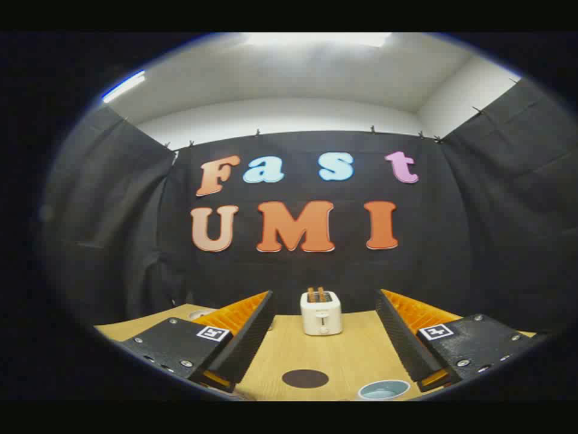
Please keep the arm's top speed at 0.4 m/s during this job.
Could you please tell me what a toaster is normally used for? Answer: It is normally used for browning slices of bread with heat.
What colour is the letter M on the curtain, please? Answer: The letter M is orange.
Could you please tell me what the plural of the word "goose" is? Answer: The plural of "goose" is "geese".
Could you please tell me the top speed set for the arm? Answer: The arm's top speed is set to 0.4 m/s.
Along the viewing direction, how far away is the spot at 322,160, in cm? Answer: 106.7 centimeters
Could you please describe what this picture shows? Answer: A wide-angle view from a gripper shows a small appliance with slices in its top on a wooden table, with two flat round items nearby and large colourful letters on a black curtain behind.
depth of the toaster @ 321,313
[cm] Answer: 59.6 centimeters
